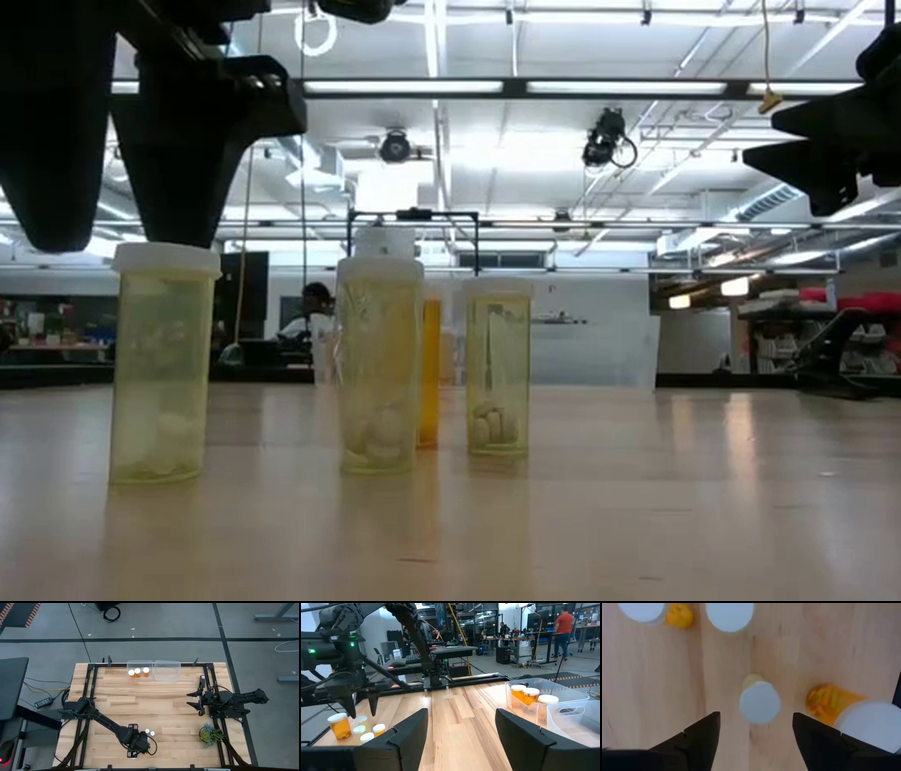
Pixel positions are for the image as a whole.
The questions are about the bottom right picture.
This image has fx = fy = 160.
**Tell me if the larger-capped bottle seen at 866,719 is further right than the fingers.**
Yep

